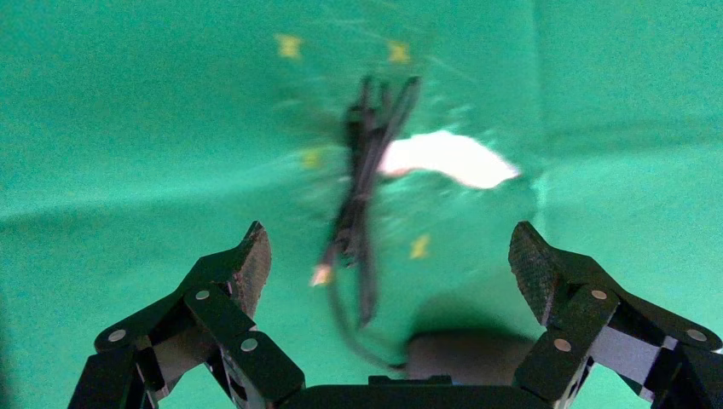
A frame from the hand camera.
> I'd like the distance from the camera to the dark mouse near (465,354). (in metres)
0.245 metres.
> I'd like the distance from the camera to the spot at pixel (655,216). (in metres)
0.269 metres.
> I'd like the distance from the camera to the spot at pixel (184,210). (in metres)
0.218 metres.
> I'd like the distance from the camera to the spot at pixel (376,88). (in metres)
0.232 metres.
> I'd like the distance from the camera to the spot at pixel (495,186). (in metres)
0.247 metres.
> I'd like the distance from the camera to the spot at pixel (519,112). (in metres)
0.247 metres.
